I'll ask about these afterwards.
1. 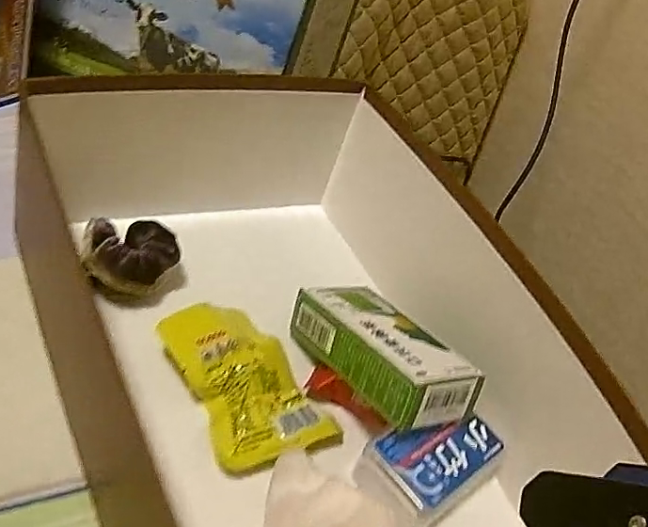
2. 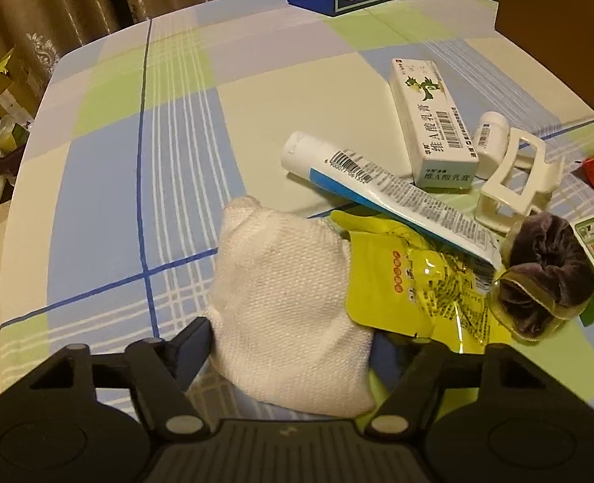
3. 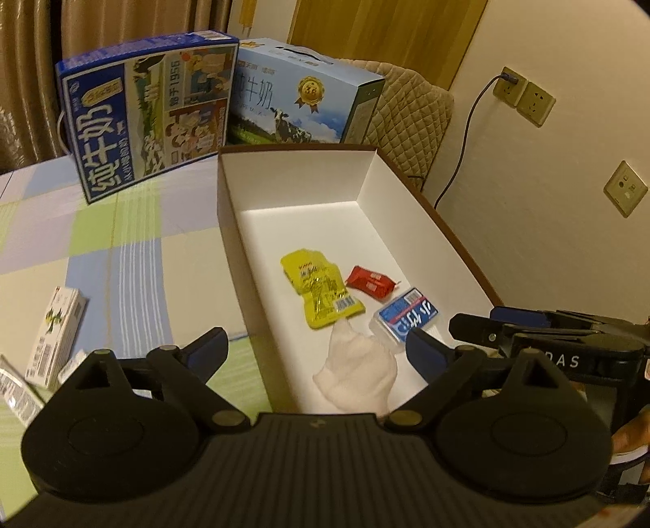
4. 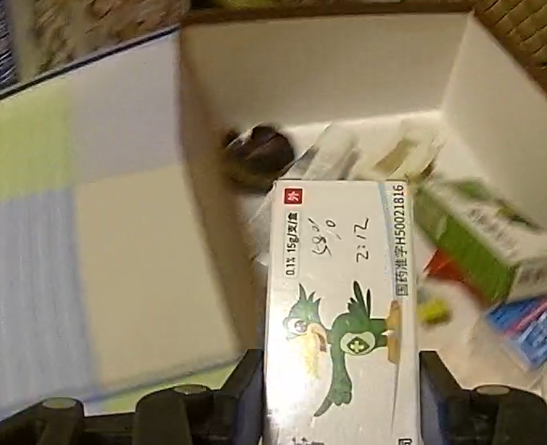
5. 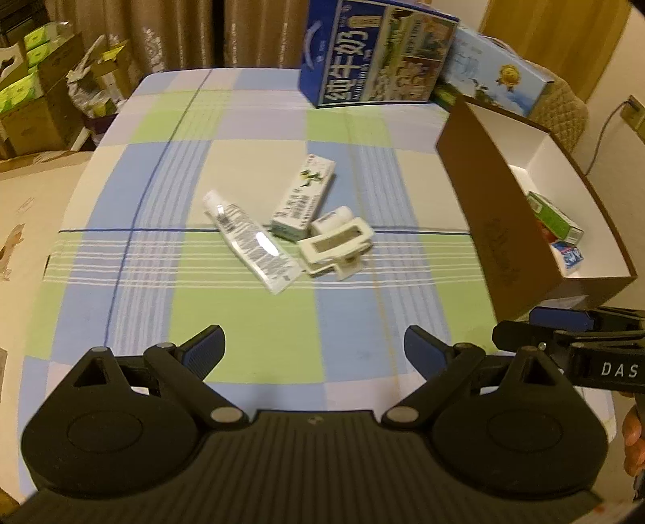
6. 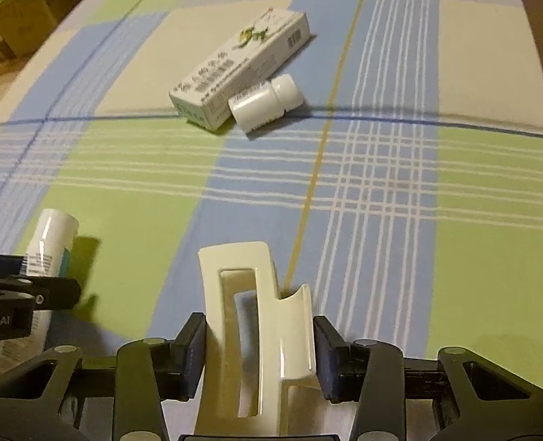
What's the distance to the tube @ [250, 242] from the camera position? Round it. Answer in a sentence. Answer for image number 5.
Its depth is about 32 centimetres.
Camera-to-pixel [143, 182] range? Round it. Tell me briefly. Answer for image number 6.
28 centimetres or so.
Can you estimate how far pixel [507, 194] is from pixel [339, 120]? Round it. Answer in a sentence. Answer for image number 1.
I'd say 52 centimetres.
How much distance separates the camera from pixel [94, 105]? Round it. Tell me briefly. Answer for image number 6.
About 35 centimetres from the camera.
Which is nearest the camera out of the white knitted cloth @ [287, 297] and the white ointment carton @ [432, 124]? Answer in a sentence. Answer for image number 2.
The nearer one is the white knitted cloth.
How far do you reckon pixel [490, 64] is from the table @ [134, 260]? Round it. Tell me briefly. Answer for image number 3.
Around 91 centimetres, point to point.
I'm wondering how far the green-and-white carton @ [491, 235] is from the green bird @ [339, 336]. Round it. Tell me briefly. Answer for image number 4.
25 centimetres or so.
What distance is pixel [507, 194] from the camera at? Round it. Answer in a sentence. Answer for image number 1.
The camera is 97 centimetres from pixel [507, 194].
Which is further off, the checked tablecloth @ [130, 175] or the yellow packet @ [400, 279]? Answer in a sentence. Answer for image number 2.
The checked tablecloth is farther.
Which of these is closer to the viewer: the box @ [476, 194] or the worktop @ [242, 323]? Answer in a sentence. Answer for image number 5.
The worktop sits closer.
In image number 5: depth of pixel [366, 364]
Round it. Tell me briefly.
Estimated at 28 centimetres.
